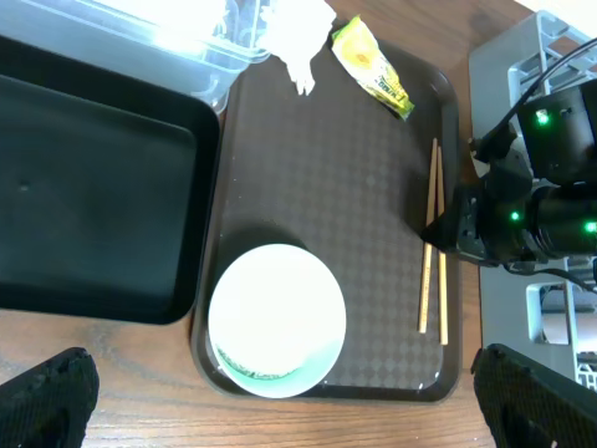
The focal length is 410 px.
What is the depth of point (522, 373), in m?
0.079
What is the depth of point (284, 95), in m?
0.421
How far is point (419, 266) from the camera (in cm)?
45.6
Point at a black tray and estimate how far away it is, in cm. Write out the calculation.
Position in the image: (51, 157)
Endpoints: (27, 309), (52, 55)
Apparent size = √((52 - 27)² + (309 - 55)²) = 255 px
Actual size ≈ 18.9 cm
Depth = focal length · actual size / apparent size = 410 · 18.9 / 255 = 30.4 cm
